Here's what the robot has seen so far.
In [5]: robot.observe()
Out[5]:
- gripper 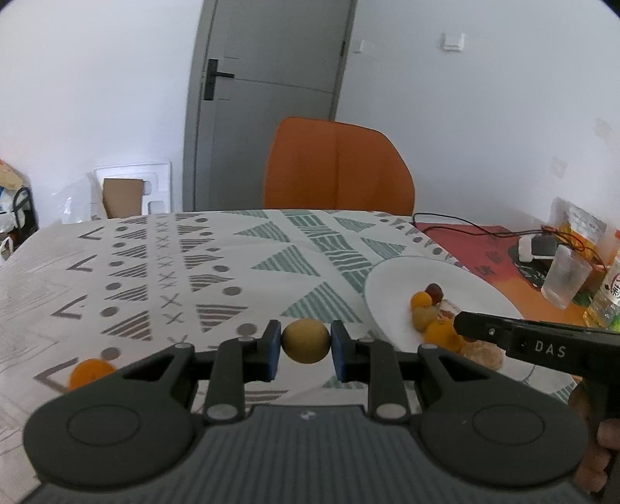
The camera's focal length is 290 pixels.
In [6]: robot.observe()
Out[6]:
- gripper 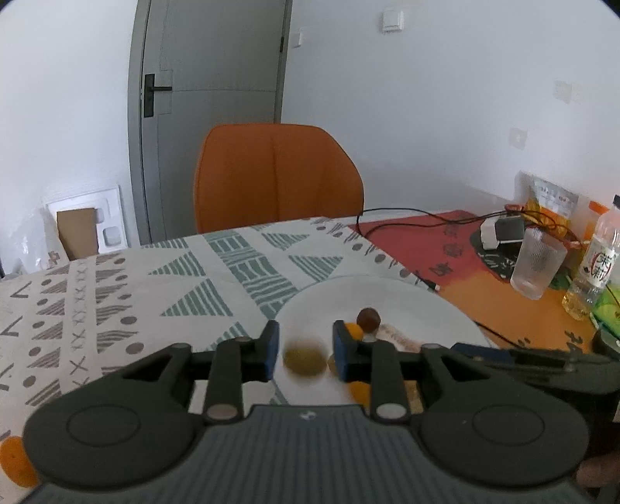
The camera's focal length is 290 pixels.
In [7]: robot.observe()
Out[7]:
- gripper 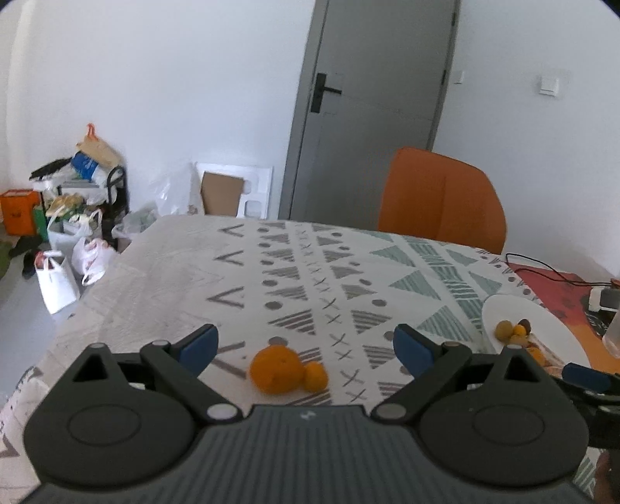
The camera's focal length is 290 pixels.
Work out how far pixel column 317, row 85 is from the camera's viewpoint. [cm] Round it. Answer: Depth: 139 centimetres.
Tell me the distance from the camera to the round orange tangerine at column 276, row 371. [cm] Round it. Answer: Looks like 21 centimetres.
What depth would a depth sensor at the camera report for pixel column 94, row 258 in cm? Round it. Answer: Somewhere near 113 centimetres.
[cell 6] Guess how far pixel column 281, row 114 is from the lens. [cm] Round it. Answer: 158 centimetres or so.
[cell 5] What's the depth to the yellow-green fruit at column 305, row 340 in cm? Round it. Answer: About 13 centimetres.
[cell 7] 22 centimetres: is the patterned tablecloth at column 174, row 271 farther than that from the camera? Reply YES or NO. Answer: YES.
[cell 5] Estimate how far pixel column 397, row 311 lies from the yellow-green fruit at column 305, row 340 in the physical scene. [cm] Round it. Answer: Around 19 centimetres, point to point.
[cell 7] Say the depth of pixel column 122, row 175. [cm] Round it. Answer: Looks like 145 centimetres.
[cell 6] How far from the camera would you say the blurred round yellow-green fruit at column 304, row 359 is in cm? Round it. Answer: Around 13 centimetres.
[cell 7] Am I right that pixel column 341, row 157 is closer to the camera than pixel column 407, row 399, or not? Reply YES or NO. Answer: NO.
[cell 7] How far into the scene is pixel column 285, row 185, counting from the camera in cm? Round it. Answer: The camera is 167 centimetres from pixel column 285, row 185.
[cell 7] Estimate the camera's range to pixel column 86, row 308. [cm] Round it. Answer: Somewhere near 24 centimetres.
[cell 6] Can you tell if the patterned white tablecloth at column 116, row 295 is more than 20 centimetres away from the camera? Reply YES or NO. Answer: YES.
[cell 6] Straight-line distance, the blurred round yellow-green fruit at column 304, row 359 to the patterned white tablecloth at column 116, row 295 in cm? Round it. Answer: My estimate is 28 centimetres.
